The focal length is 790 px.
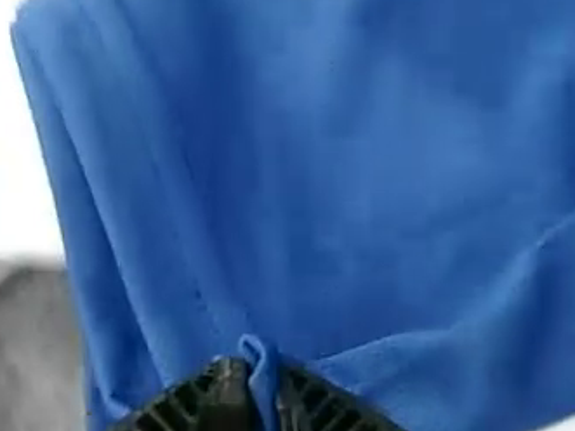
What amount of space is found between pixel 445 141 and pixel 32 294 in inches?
3.73

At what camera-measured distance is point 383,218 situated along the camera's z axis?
154 mm

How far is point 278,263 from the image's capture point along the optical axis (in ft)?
0.502

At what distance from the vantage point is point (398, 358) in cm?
14.6

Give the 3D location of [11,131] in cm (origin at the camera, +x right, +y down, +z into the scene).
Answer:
(-6.2, -1.9, 17.8)

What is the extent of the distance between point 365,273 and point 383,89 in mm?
37

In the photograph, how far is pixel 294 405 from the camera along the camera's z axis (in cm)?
11.1

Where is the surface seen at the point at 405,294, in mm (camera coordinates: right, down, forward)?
(23, 15, 152)

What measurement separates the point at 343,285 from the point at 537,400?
41mm

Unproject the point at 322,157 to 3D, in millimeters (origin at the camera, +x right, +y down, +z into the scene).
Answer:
(7, -12, 157)

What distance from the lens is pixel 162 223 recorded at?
5.79 inches

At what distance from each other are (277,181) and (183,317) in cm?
3.2

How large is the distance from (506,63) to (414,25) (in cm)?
2.0

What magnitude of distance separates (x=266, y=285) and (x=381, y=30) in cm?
5.6

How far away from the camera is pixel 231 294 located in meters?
0.149

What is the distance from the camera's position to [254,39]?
0.522ft

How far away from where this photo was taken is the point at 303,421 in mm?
106

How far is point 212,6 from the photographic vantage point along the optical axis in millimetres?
157
